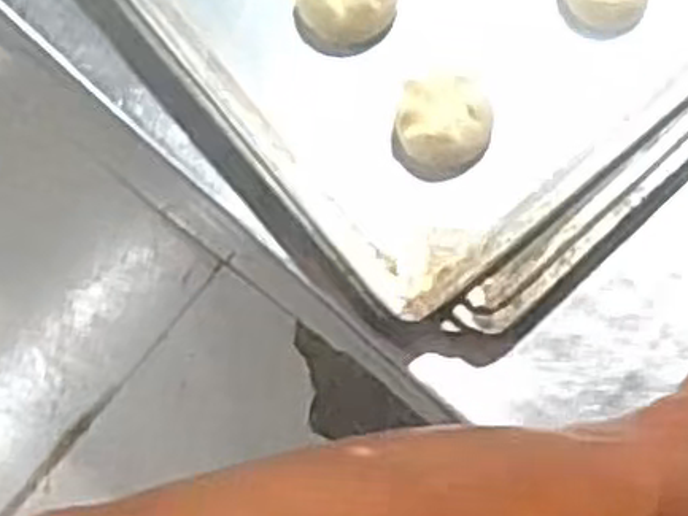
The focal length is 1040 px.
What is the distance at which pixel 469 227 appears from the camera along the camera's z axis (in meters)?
0.434

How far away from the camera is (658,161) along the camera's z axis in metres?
0.435

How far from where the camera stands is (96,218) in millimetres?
1339

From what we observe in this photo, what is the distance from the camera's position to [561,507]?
36.0 centimetres

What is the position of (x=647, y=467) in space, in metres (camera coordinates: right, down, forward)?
(0.110, 0.076, 0.374)

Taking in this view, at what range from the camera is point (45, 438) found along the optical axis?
1281 millimetres

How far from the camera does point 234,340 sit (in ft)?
4.173

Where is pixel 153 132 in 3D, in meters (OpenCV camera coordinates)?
(-0.085, -0.059, 0.502)

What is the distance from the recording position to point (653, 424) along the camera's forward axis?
404 mm

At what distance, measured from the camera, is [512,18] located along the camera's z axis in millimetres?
453

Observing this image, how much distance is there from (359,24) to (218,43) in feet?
0.209

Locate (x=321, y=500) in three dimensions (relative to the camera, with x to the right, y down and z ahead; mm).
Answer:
(-4, 68, 313)

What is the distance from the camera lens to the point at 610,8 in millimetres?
418

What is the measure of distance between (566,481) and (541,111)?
0.527 feet
